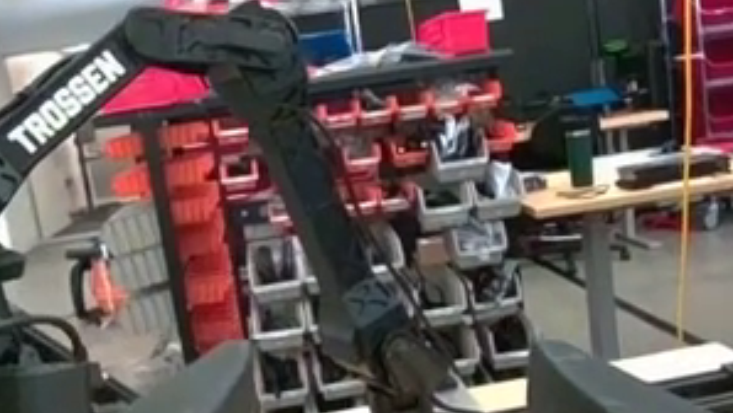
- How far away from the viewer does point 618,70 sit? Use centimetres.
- Around 475.1 cm.
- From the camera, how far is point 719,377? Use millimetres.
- Around 765 mm.
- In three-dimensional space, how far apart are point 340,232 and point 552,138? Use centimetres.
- Around 318.5 cm.
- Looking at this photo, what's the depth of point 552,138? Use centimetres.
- Around 368.9 cm.
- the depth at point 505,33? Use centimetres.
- Around 477.6 cm.
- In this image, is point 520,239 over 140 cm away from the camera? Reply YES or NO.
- YES.
